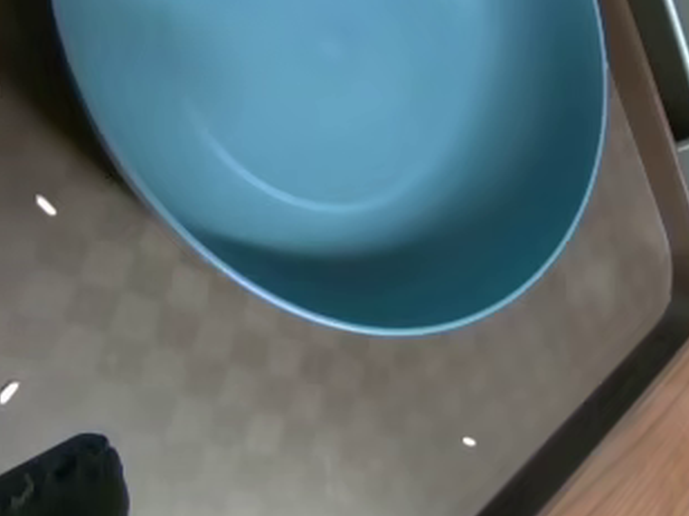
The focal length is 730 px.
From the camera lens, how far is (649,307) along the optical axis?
36.3 cm

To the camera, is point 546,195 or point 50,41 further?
point 546,195

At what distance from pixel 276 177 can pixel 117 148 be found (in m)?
0.079

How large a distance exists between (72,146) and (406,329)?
0.108 m

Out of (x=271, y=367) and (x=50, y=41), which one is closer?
(x=50, y=41)

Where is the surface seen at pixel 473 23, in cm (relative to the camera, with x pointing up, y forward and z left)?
(9.8, 29.4, -5.3)

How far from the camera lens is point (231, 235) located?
0.771 ft

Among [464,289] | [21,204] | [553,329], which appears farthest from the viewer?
[553,329]

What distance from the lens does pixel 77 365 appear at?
0.217 metres

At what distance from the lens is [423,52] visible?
0.289m

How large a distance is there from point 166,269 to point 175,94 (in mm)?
54

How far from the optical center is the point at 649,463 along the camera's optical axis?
0.359 m

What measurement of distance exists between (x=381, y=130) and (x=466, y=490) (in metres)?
0.145

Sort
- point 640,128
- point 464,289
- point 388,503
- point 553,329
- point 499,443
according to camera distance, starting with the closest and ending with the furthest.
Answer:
1. point 464,289
2. point 388,503
3. point 499,443
4. point 553,329
5. point 640,128

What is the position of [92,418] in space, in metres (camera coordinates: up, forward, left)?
(-0.044, 0.218, 0.069)

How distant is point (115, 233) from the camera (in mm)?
224

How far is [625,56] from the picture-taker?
35.3 cm

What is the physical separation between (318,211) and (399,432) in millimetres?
87

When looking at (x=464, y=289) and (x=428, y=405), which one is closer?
(x=464, y=289)

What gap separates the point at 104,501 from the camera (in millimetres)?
104

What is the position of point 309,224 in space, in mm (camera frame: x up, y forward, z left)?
(12, 257, 11)

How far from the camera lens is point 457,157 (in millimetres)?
289

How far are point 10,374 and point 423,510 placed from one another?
150mm
